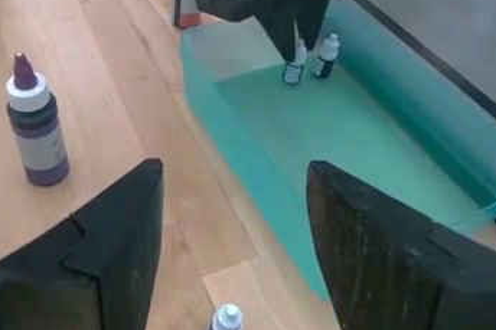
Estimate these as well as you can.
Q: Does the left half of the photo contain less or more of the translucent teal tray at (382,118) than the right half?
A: less
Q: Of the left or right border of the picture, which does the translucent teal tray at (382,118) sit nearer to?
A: right
